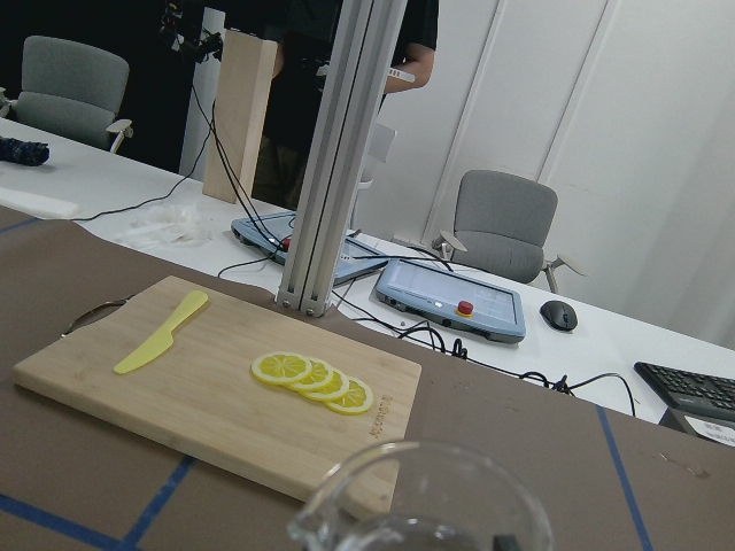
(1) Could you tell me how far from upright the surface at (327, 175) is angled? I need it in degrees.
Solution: 1°
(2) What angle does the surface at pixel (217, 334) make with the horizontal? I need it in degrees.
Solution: 1°
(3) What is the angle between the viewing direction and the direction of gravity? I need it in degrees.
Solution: 67°
